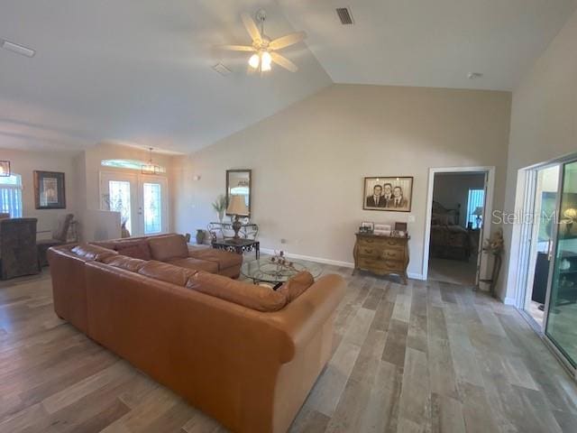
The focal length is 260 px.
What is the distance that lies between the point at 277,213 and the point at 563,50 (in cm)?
503

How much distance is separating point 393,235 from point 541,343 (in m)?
2.25

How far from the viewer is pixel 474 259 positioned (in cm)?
633

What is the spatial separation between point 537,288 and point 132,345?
16.4 ft

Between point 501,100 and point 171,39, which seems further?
point 501,100

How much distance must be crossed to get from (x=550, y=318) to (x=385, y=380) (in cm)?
217

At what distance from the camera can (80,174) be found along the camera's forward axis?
614 centimetres

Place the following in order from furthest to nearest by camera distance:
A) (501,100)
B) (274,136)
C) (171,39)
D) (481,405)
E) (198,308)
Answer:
(274,136)
(501,100)
(171,39)
(481,405)
(198,308)

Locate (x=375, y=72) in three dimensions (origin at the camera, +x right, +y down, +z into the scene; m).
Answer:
(1.46, -2.41, 4.33)

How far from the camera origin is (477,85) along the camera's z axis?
4031 millimetres

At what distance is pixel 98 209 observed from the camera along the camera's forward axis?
6.15 m

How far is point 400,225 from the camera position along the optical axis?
15.9ft

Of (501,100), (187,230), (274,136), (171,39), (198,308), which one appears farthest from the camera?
(187,230)

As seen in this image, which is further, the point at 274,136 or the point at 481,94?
the point at 274,136

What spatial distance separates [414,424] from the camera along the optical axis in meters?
1.73

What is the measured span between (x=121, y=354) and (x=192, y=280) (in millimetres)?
1170

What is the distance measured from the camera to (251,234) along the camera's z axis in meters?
6.69

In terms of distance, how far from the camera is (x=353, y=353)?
98.7 inches

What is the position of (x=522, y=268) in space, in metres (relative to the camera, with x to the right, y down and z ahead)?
(3.30, 0.73, 3.65)

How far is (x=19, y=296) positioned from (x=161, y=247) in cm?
193

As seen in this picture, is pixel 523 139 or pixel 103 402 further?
pixel 523 139

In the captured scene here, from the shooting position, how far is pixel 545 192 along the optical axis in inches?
134

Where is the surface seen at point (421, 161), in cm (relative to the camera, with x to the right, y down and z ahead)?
(241, -100, 468)
